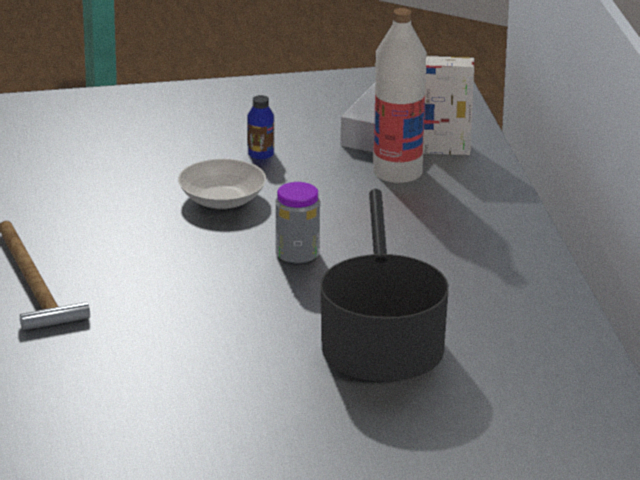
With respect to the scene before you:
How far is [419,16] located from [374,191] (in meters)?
3.024

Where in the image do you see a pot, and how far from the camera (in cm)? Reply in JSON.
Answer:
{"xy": [383, 296], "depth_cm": 394.5}

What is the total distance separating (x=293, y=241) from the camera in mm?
4088

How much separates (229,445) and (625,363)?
0.656 metres

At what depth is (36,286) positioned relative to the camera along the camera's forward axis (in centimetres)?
399.4

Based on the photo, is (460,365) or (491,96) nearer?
(460,365)

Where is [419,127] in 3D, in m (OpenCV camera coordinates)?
(0.175, -0.198, 4.339)

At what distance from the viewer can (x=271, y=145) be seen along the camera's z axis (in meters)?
4.444

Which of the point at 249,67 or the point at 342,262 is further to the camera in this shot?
the point at 249,67

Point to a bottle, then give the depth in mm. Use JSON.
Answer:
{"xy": [399, 102], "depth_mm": 4296}

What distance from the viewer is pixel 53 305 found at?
393.7 centimetres

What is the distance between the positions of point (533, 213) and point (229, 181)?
0.539 meters

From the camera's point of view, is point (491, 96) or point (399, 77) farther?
point (491, 96)

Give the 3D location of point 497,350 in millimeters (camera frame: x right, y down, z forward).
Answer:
(280, 174, 3880)

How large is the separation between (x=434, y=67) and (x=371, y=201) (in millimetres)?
457

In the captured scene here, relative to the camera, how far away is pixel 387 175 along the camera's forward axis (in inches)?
172.08

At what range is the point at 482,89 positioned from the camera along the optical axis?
6586 millimetres

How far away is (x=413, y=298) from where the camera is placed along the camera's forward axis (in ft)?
12.896

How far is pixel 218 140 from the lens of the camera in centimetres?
451.0
